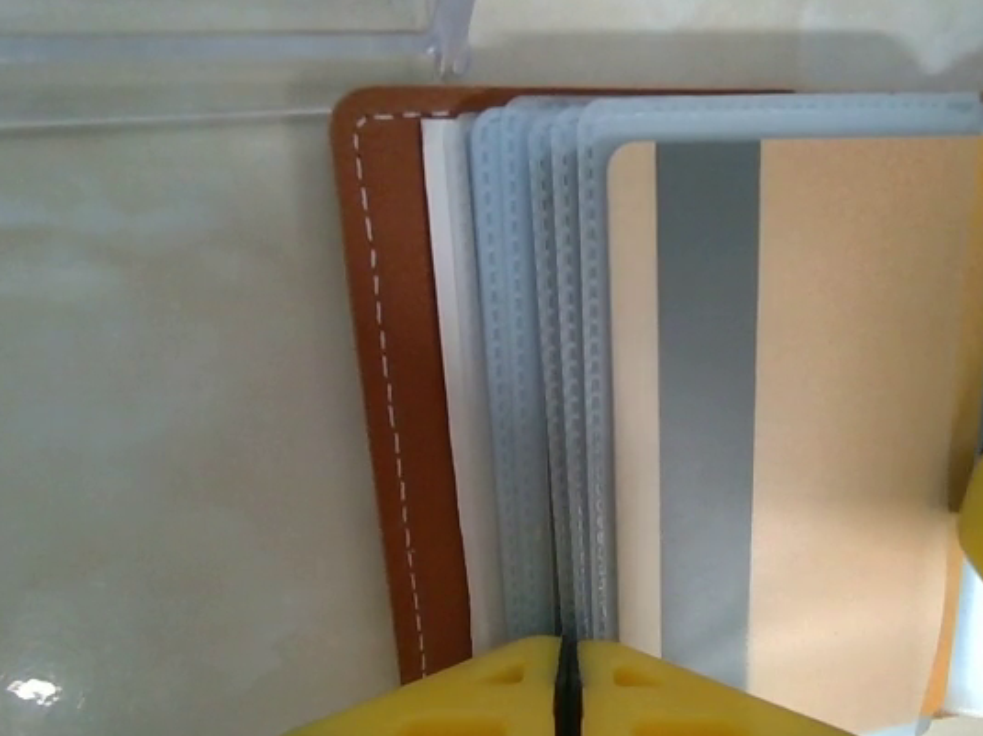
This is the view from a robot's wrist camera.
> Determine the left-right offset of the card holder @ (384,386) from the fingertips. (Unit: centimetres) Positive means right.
-2
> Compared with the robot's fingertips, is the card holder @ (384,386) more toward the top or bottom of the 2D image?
top
